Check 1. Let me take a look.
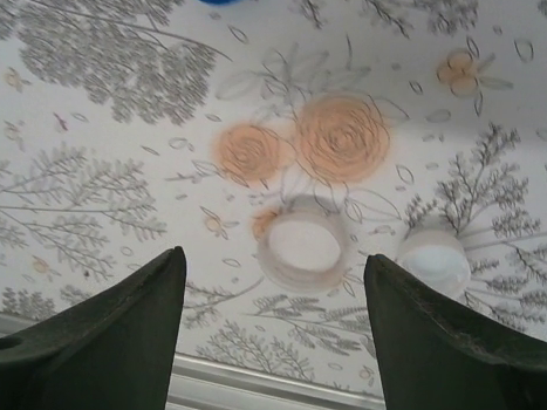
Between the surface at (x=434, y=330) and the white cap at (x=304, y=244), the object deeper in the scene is the white cap at (x=304, y=244).
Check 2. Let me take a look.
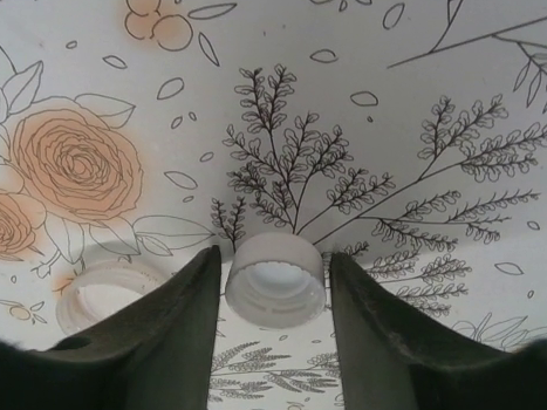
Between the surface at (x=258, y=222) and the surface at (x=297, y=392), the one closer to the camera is the surface at (x=258, y=222).
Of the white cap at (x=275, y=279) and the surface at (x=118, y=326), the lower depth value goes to the surface at (x=118, y=326).
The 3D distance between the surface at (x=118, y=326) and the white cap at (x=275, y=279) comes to 67 mm.
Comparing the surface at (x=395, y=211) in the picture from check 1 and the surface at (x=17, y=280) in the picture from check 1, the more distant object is the surface at (x=17, y=280) in the picture from check 1.
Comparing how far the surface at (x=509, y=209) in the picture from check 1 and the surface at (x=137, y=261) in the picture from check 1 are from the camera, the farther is the surface at (x=137, y=261) in the picture from check 1.
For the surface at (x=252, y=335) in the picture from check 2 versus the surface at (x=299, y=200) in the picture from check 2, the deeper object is the surface at (x=252, y=335) in the picture from check 2.
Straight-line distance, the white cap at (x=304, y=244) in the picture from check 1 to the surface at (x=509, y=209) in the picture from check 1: 89 mm.
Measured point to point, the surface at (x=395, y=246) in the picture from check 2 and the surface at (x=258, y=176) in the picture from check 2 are 49 mm apart.
